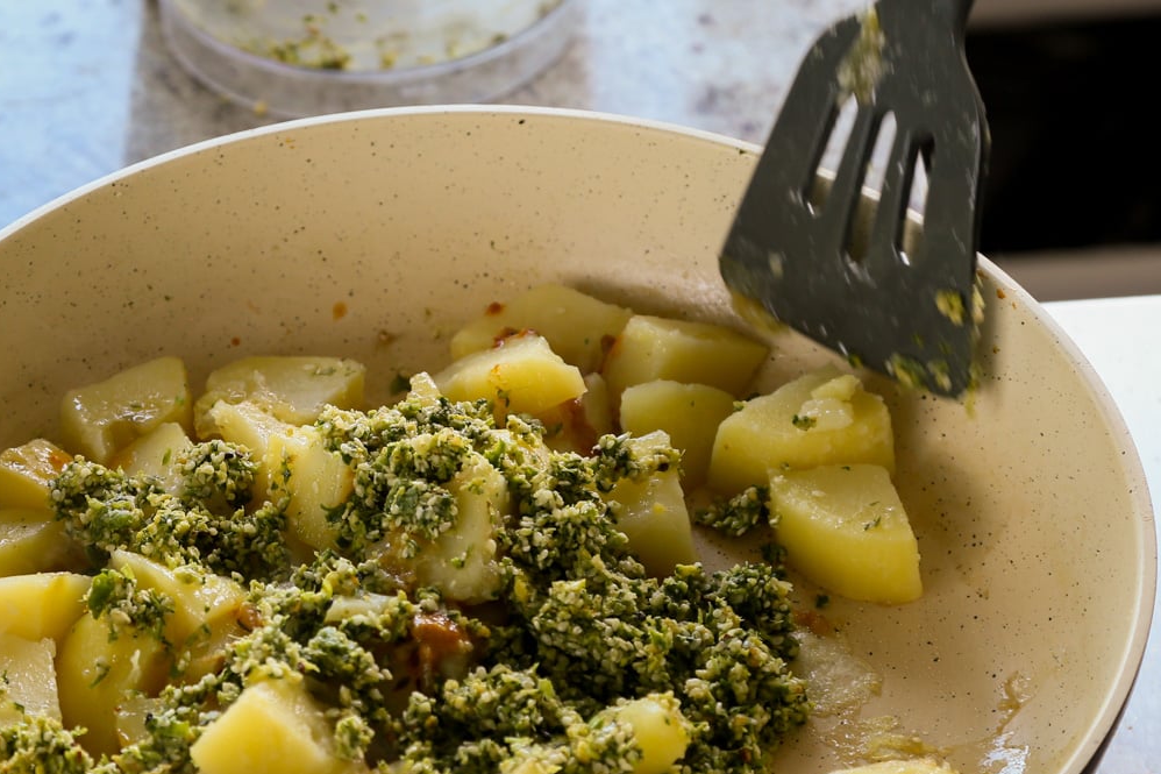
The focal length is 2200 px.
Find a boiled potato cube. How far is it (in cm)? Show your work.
Pixel: (800, 432)
Edges: (710, 456), (888, 407)
Size in pixels = sqrt((888 - 710)^2 + (456 - 407)^2) = 185 px
Physical size ≈ 4.4 cm
Depth = focal length * physical size / size in pixels = 2200 * 4.4 / 185 = 52.3 cm
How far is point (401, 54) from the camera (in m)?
0.67
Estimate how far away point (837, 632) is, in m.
0.51
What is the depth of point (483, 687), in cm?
46.0
